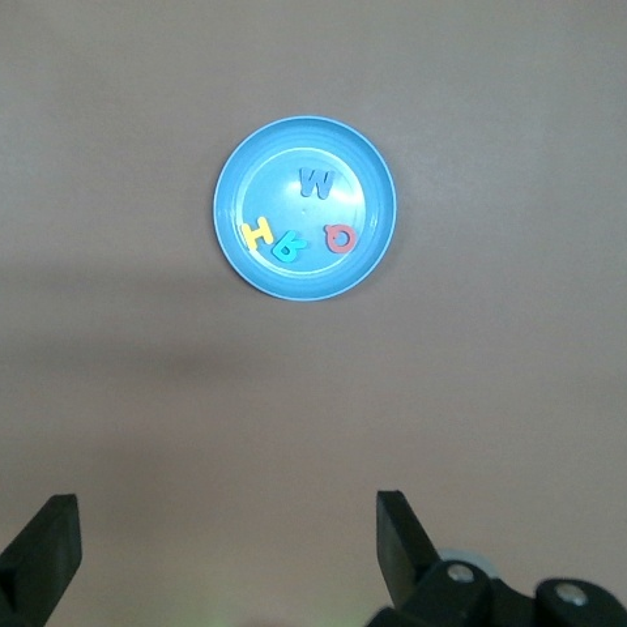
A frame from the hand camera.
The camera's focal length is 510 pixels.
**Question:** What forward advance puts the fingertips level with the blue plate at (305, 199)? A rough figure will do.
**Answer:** about 17 in

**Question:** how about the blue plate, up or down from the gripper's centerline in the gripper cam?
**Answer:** up

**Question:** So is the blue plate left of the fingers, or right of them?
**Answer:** right

